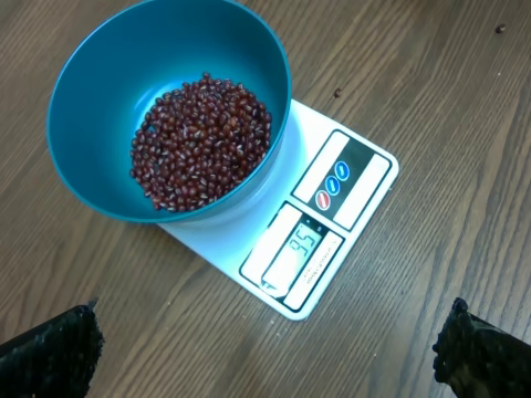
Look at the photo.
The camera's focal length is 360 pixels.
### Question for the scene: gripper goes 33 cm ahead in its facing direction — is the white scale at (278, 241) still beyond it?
no

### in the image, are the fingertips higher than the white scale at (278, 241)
No.

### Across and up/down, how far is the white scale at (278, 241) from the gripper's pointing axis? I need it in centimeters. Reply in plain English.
The alignment correction needed for the white scale at (278, 241) in the gripper frame is 0.2 cm to the right and 7.9 cm down.

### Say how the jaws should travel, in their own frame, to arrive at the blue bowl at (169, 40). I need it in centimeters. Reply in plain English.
In the tool frame, the blue bowl is offset from the fingertips by 8.4 cm to the left, 6.1 cm up and 23.8 cm forward.

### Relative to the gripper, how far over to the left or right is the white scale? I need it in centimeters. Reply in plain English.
The arm's lateral step to align the jaws with the white scale is 0.2 cm to the right.

